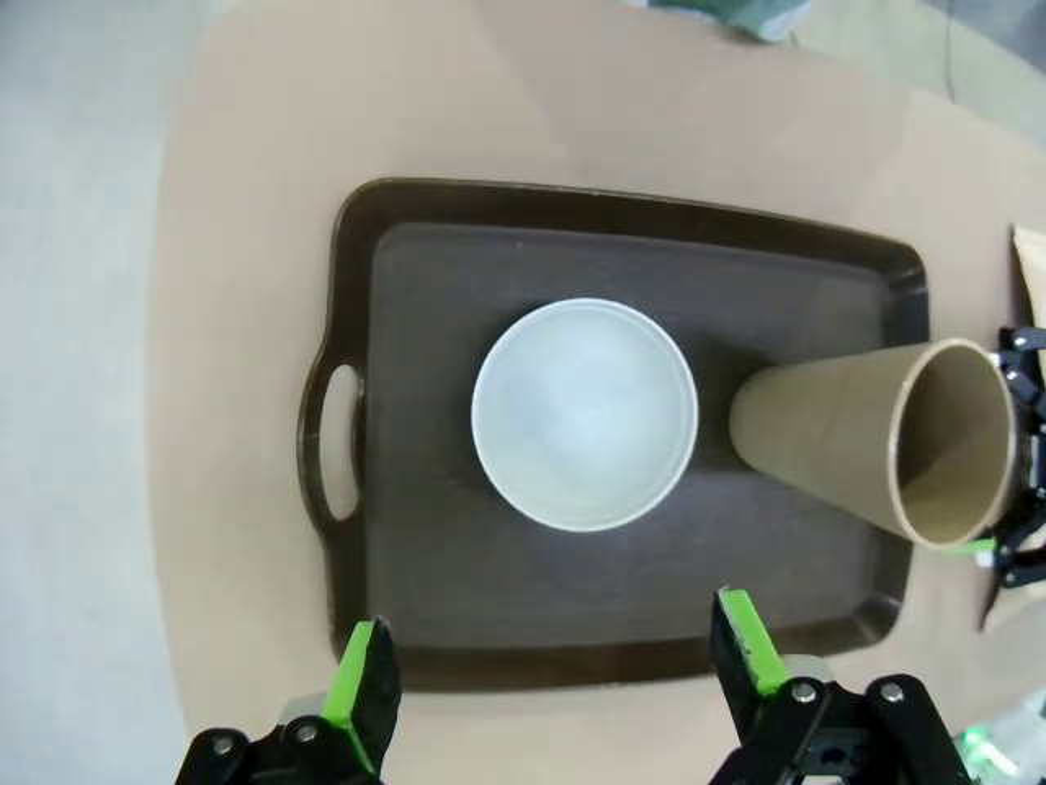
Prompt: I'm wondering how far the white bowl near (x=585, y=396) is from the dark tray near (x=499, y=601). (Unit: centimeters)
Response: around 13.3 cm

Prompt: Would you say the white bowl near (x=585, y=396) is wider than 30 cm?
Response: no

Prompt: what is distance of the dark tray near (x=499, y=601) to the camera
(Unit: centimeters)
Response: around 34.5 cm

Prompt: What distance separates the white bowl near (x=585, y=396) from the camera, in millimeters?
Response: around 336 mm

